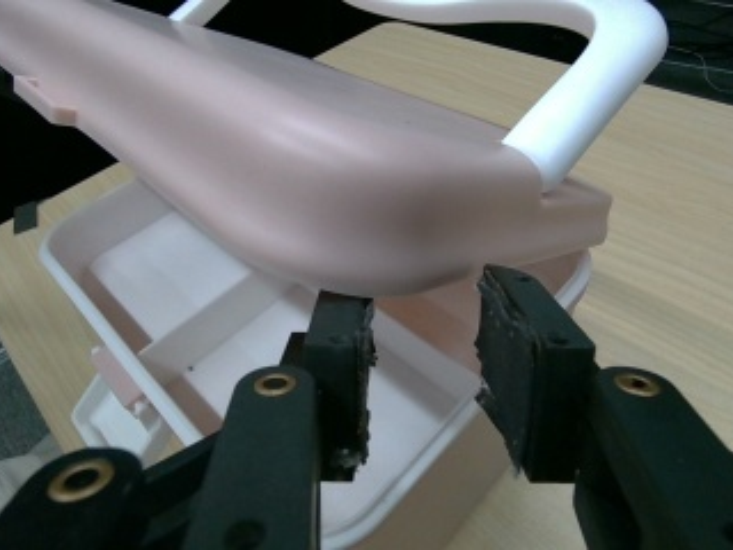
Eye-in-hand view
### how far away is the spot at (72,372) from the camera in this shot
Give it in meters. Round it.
0.35 meters

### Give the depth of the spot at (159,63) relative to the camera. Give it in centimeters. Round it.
12 centimeters

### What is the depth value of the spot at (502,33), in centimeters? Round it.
158 centimeters

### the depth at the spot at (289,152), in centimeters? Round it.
9 centimeters

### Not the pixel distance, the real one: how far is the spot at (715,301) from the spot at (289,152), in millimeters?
333 millimeters

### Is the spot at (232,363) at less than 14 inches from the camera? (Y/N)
Y

